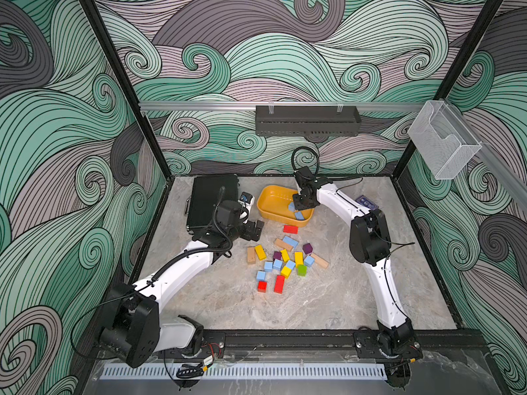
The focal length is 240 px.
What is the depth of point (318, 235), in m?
1.02
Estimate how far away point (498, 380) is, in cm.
70.2
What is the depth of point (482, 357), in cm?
73.2
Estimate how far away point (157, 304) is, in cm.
43.4
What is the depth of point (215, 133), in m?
1.09
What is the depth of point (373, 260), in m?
0.63
